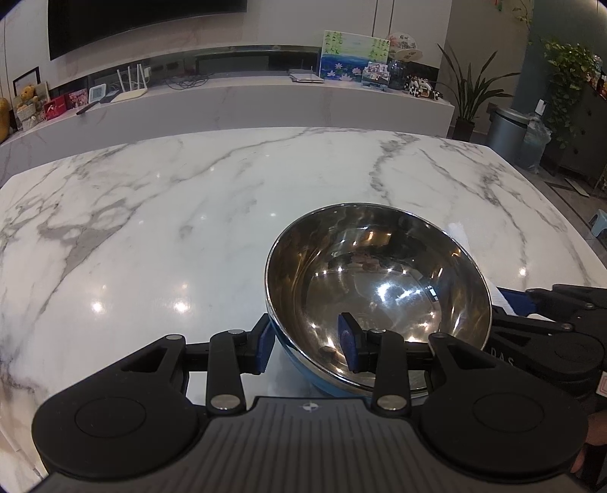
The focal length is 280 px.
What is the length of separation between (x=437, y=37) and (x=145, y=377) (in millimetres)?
1987

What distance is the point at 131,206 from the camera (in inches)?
11.34

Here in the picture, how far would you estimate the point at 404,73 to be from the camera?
134.2 cm

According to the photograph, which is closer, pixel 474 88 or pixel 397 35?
pixel 397 35

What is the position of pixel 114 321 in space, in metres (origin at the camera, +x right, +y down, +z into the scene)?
(-0.157, 0.056, 0.185)

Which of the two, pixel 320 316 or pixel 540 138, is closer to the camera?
pixel 320 316

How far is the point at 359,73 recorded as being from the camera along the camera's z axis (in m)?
1.36

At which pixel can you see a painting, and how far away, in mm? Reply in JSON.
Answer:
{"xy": [354, 54], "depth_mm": 1298}

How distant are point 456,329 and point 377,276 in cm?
6.5

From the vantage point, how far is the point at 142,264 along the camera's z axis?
0.23 meters

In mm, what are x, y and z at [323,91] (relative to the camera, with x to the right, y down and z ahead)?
(74, -800, 1244)

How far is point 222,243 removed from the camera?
0.845ft

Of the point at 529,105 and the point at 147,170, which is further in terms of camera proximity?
the point at 529,105

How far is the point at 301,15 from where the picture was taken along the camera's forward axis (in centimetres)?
111.6

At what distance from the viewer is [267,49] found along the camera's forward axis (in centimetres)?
126.4

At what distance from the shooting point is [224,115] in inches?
48.77

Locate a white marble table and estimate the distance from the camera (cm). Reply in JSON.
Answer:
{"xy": [189, 212], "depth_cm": 28.7}

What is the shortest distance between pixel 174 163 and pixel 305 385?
35.0cm

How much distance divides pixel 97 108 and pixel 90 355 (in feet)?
4.97
